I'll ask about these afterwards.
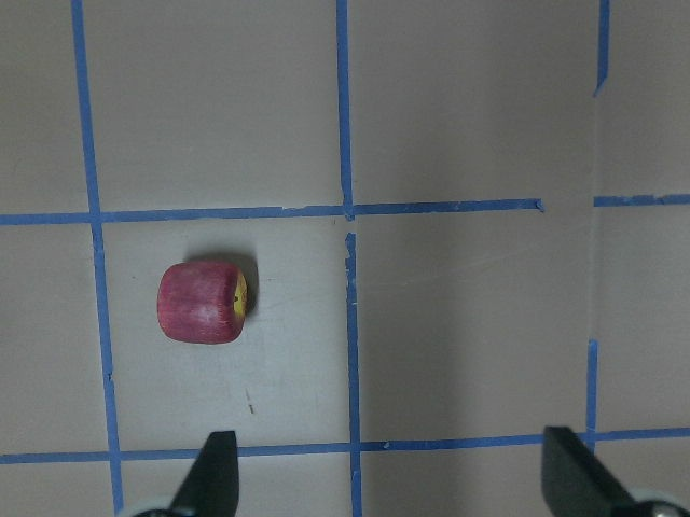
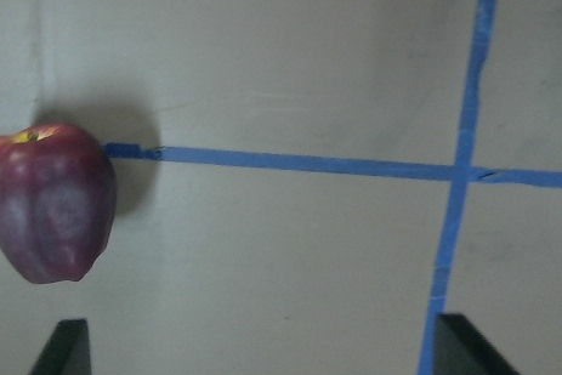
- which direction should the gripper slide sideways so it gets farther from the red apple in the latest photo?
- right
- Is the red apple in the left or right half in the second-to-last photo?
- left
